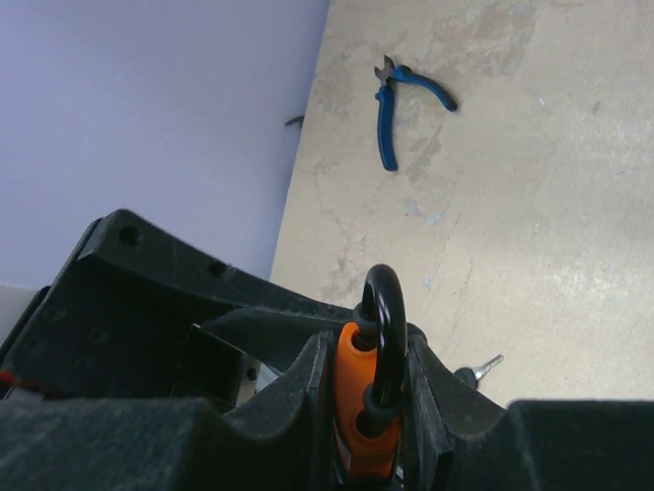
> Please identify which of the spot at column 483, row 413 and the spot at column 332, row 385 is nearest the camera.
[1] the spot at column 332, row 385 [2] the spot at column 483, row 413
2
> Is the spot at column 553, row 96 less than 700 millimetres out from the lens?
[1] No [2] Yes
2
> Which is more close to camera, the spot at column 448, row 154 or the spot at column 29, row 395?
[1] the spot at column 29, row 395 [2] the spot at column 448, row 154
1
